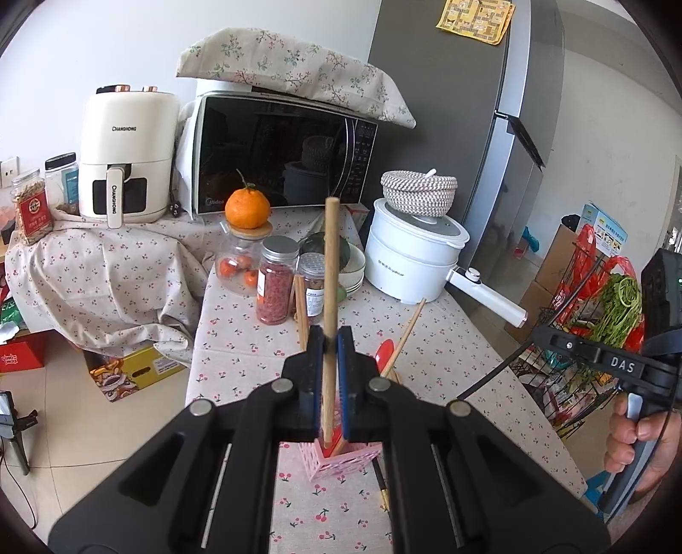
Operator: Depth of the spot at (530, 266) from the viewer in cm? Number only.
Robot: 211.2
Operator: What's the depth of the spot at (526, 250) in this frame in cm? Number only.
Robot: 210.5
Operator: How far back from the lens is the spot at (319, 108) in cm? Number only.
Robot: 50.5
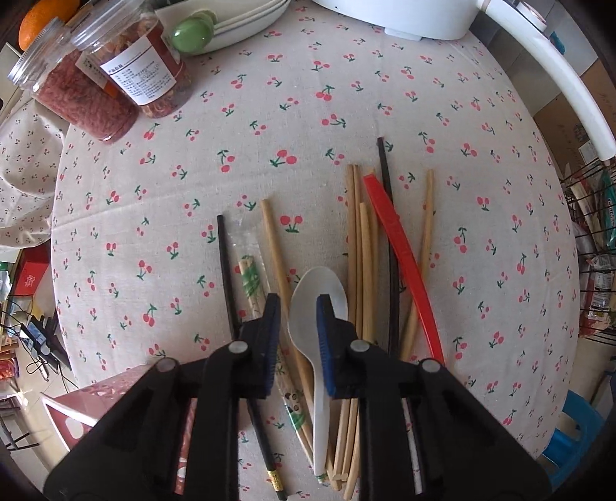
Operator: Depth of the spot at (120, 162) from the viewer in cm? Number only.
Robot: 16.0
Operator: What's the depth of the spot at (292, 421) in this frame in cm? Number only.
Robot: 12.5
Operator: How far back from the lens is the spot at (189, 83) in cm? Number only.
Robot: 15.7
